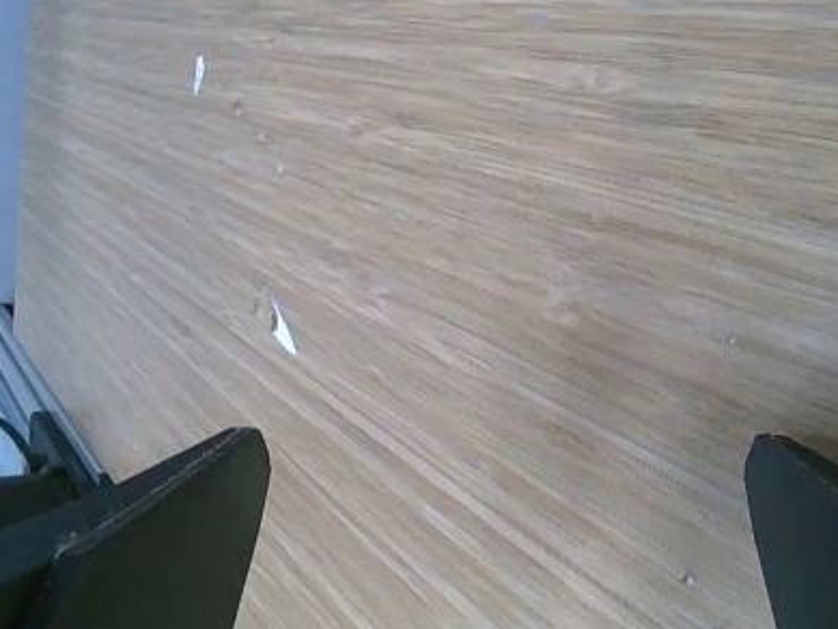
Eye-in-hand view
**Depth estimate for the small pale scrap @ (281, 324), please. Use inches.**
11.8in

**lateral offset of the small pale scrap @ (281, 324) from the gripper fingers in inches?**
Left 3.2in

